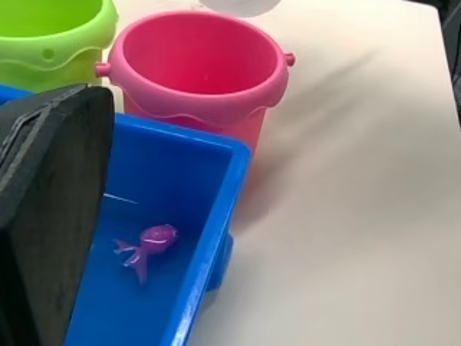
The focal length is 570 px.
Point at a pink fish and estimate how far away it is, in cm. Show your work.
Pixel: (158, 239)
Opposite edges: (125, 266), (167, 224)
Size in pixels = sqrt((167 - 125)^2 + (266 - 224)^2) = 59 px
True size: about 3.1 cm
Depth = focal length * true size / size in pixels = 570 * 3.1 / 59 = 29.9 cm
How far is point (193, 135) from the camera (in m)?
0.295
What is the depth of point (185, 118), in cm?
30.7
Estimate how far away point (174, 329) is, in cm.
18.1
